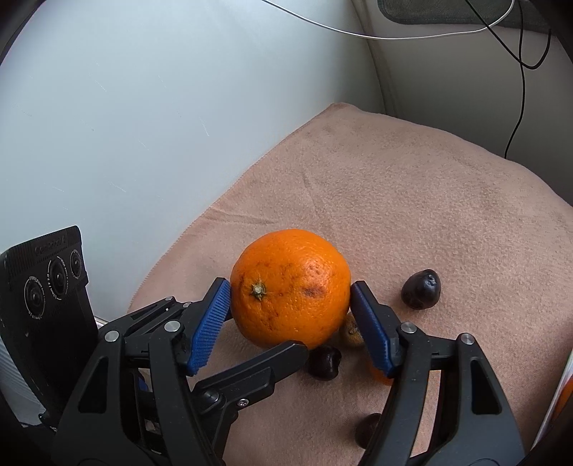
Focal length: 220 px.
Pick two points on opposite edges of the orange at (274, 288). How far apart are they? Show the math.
Physical span ≈ 6.2 cm
Edges: (231, 287), (349, 290)
Span in the image = √((349 − 231)² + (290 − 287)²) = 118 px
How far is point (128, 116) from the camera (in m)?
0.153
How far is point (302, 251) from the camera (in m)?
0.107
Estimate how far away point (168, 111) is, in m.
0.178
